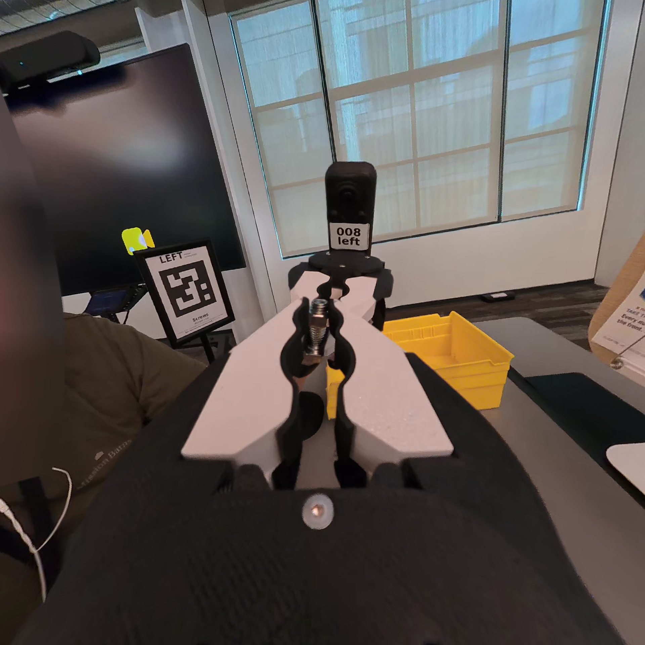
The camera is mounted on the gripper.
How far is the surface at column 73, row 185 from me, looking through this camera (inches)?
Answer: approx. 54.2 inches
Report the depth value at the surface at column 414, row 417. In inches, please.
Answer: approx. 2.8 inches
Looking at this photo, what's the depth of the surface at column 10, row 566 (inches)?
Answer: approx. 10.6 inches
What's the depth of the surface at column 239, row 222 in this frame (inches)?
Answer: approx. 95.4 inches
From the camera's point of view, which is nearer: the surface at column 16, row 615 or the surface at column 537, row 402?
Answer: the surface at column 16, row 615
How far away from the viewer does the surface at column 291, row 365 sit (inches)?
Answer: approx. 4.1 inches
